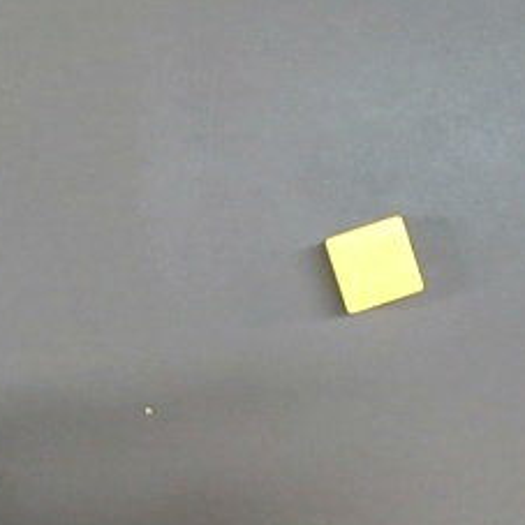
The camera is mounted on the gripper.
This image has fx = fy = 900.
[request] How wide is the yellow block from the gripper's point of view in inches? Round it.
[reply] 2 inches
